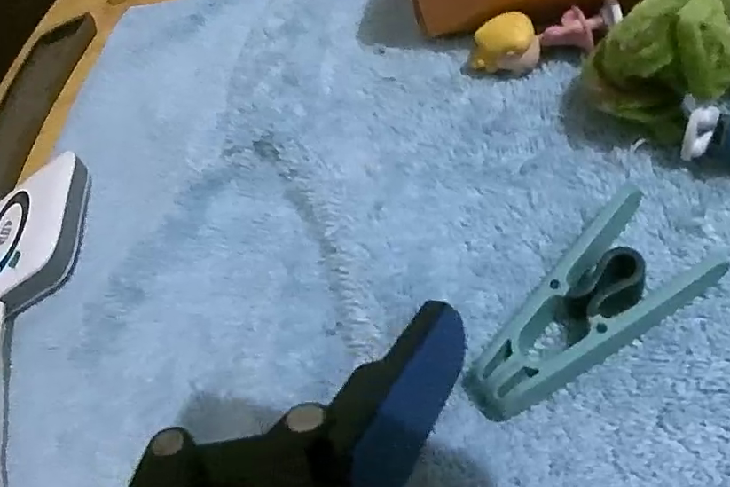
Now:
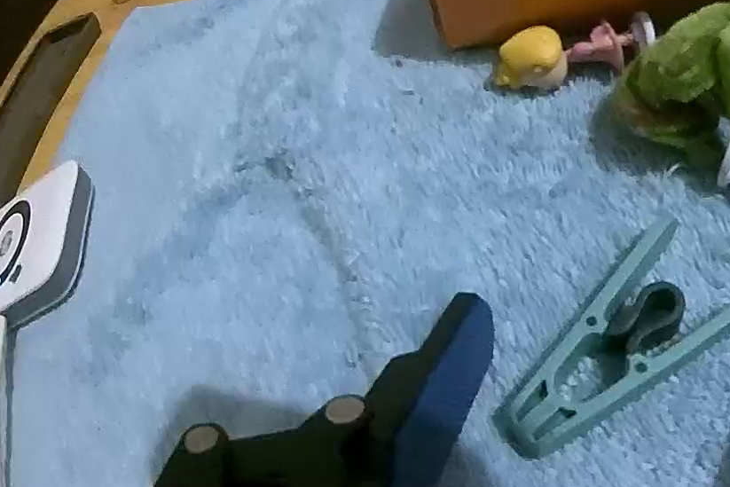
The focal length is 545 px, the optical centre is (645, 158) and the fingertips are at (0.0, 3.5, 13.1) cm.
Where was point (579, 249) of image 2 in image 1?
[548, 223]
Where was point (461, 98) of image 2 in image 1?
[440, 83]
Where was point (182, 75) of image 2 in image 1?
[175, 72]
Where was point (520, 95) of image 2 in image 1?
[495, 78]
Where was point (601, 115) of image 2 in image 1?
[572, 96]
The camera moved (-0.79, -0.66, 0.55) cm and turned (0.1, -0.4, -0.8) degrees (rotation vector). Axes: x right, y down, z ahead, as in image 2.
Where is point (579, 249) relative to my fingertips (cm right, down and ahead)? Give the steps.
In image 1: (548, 223)
Lens distortion: small
With the camera's turn undone = (548, 223) rotated by (-0.1, 0.4, 0.8) degrees = (551, 223)
Parallax in x = 551 − 579 = -28 px
Pixels from centre = 551 − 645 = -94 px
Depth = (focal length × move right − pixels from centre × move ahead) ÷ parallax = (545 × (-0.79) − (-94) × 0.55) ÷ (-28) = (-430.55 − (-51.7)) ÷ (-28) = -378.85 ÷ (-28) = 13.5 cm
Right of the camera = (x − centre x) × depth ÷ focal length = (579 − 645) × 13.5 ÷ 545 = -1.6 cm
Down from the camera = (y − centre y) × depth ÷ focal length = (249 − 158) × 13.5 ÷ 545 = 2.3 cm
From the fingertips = (right, down, depth) − fingertips = (-1.6, 2.3, 13.5) − (0.0, 3.5, 13.1) = (-1.6, -1.2, 0.4) cm
Between the fingers? maybe
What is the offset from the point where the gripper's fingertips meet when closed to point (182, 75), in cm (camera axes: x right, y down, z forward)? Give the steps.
In image 1: (175, 72)
Lens distortion: too large to triangulate
Depth by eye ≈ 16.6 cm
Right of the camera ≈ -19.6 cm
Down from the camera ≈ -3.5 cm
From the fingertips = (right, down, depth) − fingertips = (-19.6, -3.5, 16.6) − (0.0, 3.5, 13.1) = (-19.6, -7.0, 3.5) cm
Between the fingers? no
